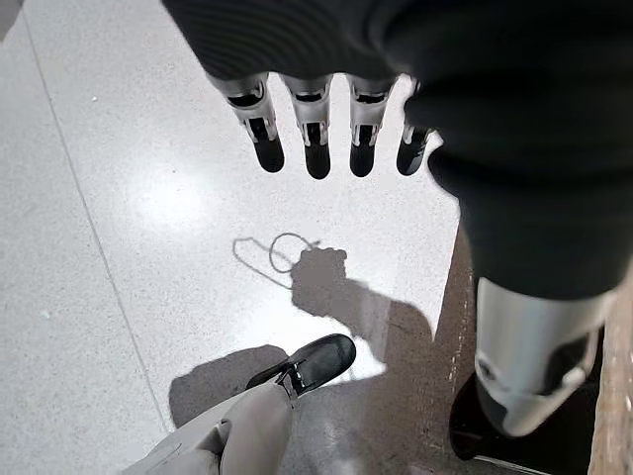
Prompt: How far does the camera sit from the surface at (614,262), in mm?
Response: 61 mm

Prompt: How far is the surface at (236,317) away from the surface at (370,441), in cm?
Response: 30.5 cm

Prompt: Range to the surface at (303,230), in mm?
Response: 571 mm

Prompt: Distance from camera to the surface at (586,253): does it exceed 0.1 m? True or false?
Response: False

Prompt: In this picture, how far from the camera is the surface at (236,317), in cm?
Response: 53.7 cm

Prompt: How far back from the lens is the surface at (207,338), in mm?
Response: 527 mm

